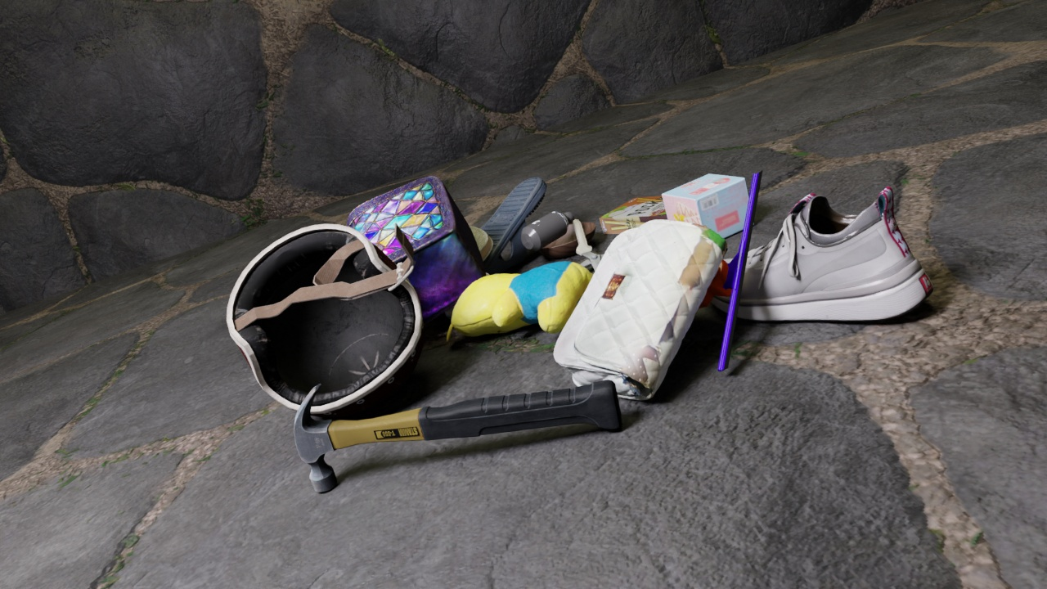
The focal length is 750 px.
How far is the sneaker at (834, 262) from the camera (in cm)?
81.2
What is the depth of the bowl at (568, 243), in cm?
131.5
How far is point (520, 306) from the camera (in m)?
0.991
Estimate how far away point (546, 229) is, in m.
1.256
